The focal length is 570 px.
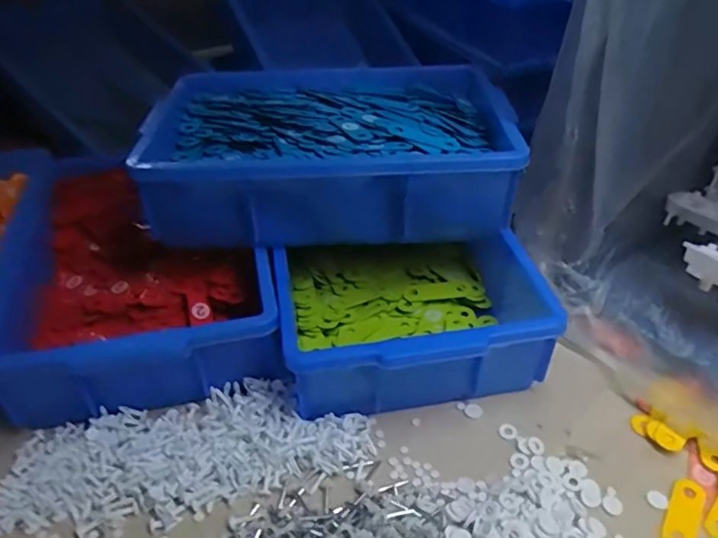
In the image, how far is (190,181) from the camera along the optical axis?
0.51 meters

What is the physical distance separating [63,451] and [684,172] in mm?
699

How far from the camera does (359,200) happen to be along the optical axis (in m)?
0.53

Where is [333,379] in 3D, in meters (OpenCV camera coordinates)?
(-0.021, 0.092, 0.471)

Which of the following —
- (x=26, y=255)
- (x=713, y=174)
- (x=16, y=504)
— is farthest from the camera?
(x=713, y=174)

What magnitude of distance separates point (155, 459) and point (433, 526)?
226 millimetres

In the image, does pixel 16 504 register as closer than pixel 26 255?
Yes

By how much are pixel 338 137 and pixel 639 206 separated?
0.33m

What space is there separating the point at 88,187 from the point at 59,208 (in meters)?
0.04

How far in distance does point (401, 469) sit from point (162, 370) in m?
0.22

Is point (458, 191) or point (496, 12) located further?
point (496, 12)

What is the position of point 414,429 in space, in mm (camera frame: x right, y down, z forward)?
(50, 144, 510)

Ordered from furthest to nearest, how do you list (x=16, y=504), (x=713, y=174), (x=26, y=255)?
1. (x=713, y=174)
2. (x=26, y=255)
3. (x=16, y=504)

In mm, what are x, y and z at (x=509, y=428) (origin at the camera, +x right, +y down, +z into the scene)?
(134, 142, 506)

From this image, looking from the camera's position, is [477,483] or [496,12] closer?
[477,483]

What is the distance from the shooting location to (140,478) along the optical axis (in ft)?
1.46

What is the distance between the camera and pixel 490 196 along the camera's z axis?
535mm

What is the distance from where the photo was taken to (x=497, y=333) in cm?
46.3

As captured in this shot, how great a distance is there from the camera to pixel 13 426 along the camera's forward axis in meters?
0.49

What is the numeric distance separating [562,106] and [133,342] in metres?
0.42

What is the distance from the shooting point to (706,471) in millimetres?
470

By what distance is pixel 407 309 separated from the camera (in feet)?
2.01

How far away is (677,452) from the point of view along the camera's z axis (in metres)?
0.48
